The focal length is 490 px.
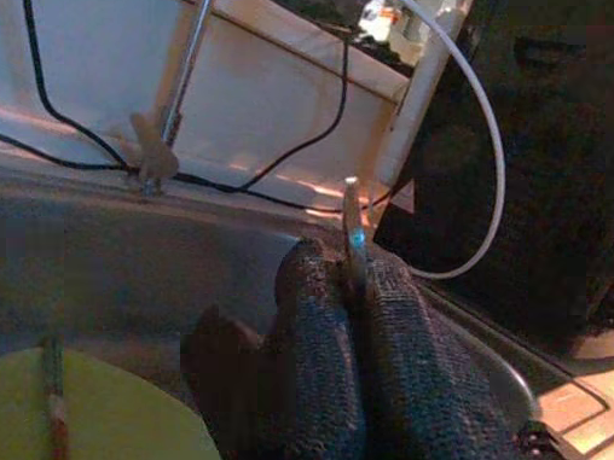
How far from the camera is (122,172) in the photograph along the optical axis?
51.2cm

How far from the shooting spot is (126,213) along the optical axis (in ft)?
1.50

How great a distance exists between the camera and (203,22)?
46.9 cm

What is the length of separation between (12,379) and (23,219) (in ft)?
0.44

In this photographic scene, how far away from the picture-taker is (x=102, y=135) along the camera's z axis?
19.37 inches

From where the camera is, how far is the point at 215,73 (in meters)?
0.55

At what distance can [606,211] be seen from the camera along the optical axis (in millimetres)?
467

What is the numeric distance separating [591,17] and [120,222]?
0.51 metres

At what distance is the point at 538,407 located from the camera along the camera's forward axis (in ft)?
1.22

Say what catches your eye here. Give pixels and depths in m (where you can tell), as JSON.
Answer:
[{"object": "chopstick-like stick", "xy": [54, 425], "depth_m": 0.374}, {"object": "yellow-green plate", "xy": [133, 455]}]

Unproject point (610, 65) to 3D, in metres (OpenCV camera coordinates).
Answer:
(0.294, -0.159, 0.473)

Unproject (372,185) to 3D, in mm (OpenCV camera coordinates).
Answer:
(92, -61, 677)

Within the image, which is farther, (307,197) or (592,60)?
(307,197)

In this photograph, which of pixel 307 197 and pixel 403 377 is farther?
pixel 307 197

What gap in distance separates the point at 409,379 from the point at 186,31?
51.5 cm

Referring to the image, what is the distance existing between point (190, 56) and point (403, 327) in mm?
464

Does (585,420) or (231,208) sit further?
(231,208)

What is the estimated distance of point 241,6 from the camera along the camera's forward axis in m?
0.51
